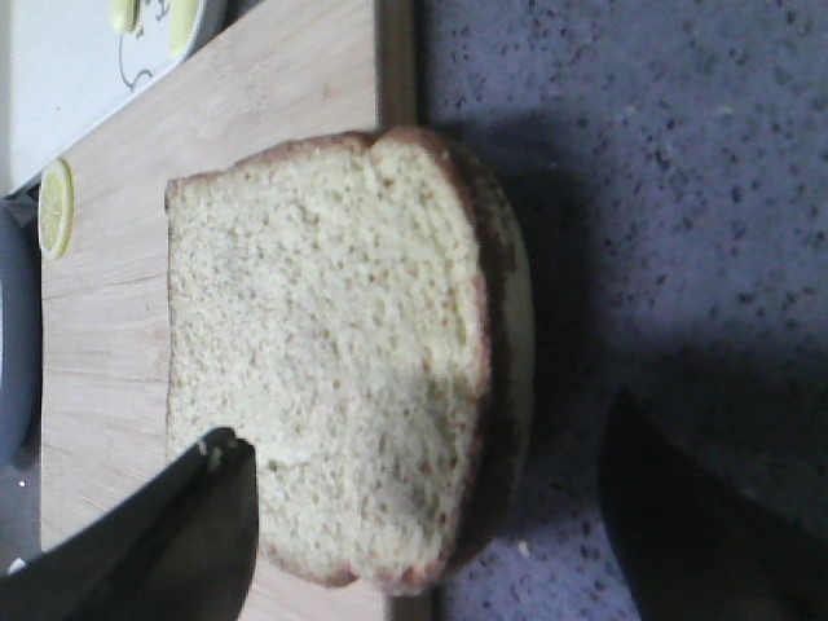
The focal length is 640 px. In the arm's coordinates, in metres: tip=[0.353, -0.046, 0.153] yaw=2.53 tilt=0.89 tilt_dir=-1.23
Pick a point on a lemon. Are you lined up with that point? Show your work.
Lemon: at (56, 203)
Going straight down, the gripper lands at: (480, 460)
Error right in the picture ≈ -0.325 m
Error up in the picture ≈ 0.118 m
Picture right, in the arm's axes = (cos(yaw), sin(yaw)) = (cos(2.53), sin(2.53)) = (-0.819, 0.574)
Picture up, in the arm's axes = (-sin(yaw), cos(yaw)) = (-0.574, -0.819)
Move = error right × picture right + error up × picture up = -0.325 × (-0.819, 0.574) + 0.118 × (-0.574, -0.819) = (0.198, -0.283) m
New position = tip + move = (0.353, -0.046) + (0.198, -0.283) = (0.551, -0.329) m
Distance to move = √(0.198² + (-0.283)²) = 0.345 m
Lined up (within 0.02 m)? 0.345 ≥ 0.02, so no
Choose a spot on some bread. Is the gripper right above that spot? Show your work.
Bread: at (352, 300)
Going straight down, the gripper lands at: (480, 460)
Error right in the picture ≈ -0.034 m
Error up in the picture ≈ 0.035 m
Picture right, in the arm's axes = (cos(yaw), sin(yaw)) = (cos(2.53), sin(2.53)) = (-0.819, 0.574)
Picture up, in the arm's axes = (-sin(yaw), cos(yaw)) = (-0.574, -0.819)
Move = error right × picture right + error up × picture up = -0.034 × (-0.819, 0.574) + 0.035 × (-0.574, -0.819) = (0.008, -0.048) m
New position = tip + move = (0.353, -0.046) + (0.008, -0.048) = (0.361, -0.094) m
Distance to move = √(0.008² + (-0.048)²) = 0.049 m
Lined up (within 0.02 m)? 0.049 ≥ 0.02, so no
